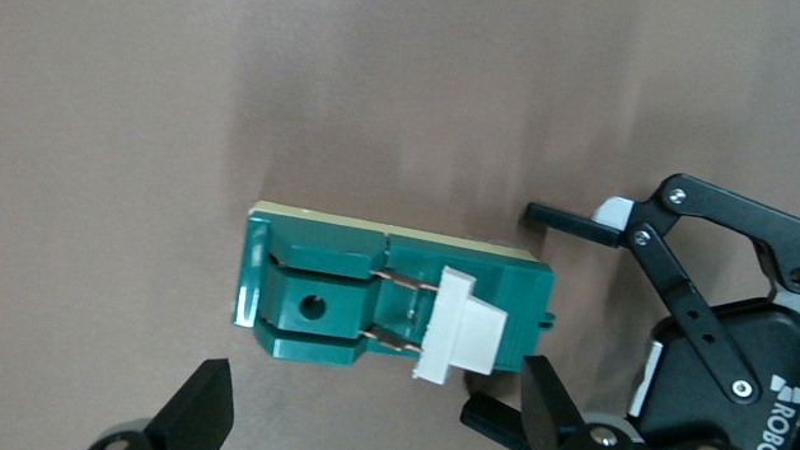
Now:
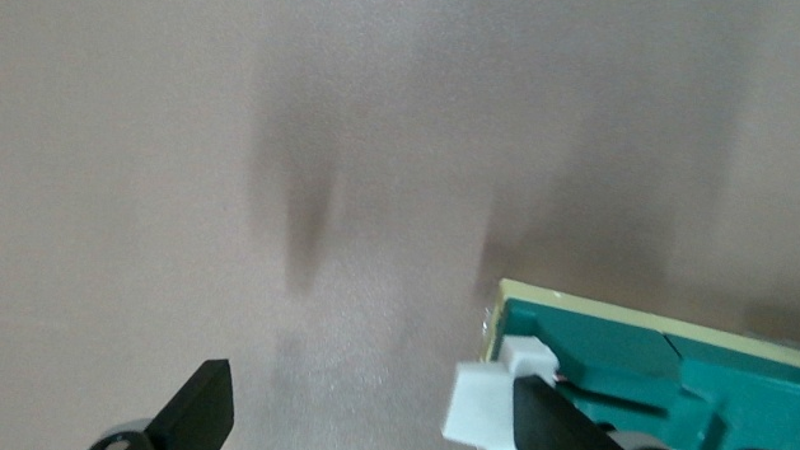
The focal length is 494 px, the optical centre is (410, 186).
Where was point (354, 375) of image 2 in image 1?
[127, 302]
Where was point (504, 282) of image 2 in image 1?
[259, 203]
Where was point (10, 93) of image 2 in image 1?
out of view
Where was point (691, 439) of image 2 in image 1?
[400, 313]
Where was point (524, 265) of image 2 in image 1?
[277, 187]
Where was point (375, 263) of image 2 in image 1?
[140, 192]
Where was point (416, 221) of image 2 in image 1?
[175, 151]
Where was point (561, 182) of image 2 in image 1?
[303, 112]
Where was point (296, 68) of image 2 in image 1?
[47, 7]
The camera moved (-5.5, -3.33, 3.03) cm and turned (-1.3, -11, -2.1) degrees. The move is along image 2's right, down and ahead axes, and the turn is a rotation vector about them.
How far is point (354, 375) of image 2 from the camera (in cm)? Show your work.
Same point in image 1: (127, 302)
Lens distortion: small
Without the rotation = (127, 302) rotated by (1.3, 11, 2.1) degrees = (239, 273)
Parallax in x = 239 - 354 = -115 px
Pixels from centre = 239 - 410 = -171 px
Depth = (focal length × move right - pixels from centre × move ahead) / parallax = (494 × (-5.5) - (-171) × 3.03) / (-115) = (-2717 - (-518.13)) / (-115) = -2198.87 / (-115) = 19.1 cm
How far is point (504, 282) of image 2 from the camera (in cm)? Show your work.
Same point in image 1: (259, 203)
Lens distortion: small
Without the rotation = (259, 203) rotated by (1.3, 11, 2.1) degrees = (358, 188)
Parallax in x = 358 - 504 = -146 px
Pixels from centre = 358 - 410 = -52 px
Depth = (focal length × move right - pixels from centre × move ahead) / parallax = (494 × (-5.5) - (-52) × 3.03) / (-146) = (-2717 - (-157.56)) / (-146) = -2559.44 / (-146) = 17.5 cm
